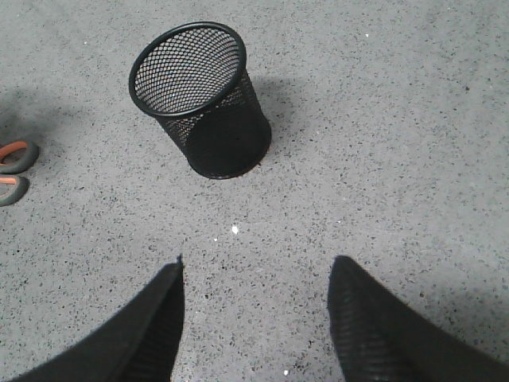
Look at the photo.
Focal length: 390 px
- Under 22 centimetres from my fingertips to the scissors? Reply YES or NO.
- NO
